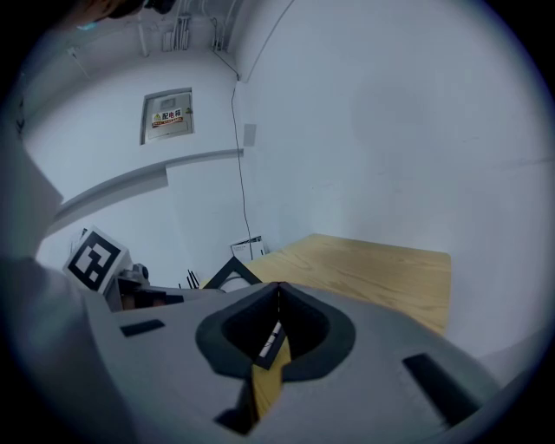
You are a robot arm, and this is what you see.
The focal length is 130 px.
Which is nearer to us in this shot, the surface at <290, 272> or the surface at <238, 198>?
The surface at <290, 272>.

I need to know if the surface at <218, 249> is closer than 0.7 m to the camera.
No.

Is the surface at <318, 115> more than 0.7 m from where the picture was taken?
No.

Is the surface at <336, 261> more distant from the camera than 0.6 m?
No.

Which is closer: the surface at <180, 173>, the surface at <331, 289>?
The surface at <331, 289>.

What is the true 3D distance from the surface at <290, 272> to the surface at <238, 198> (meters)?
~0.859 m.

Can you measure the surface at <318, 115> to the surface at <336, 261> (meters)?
~0.586 m.

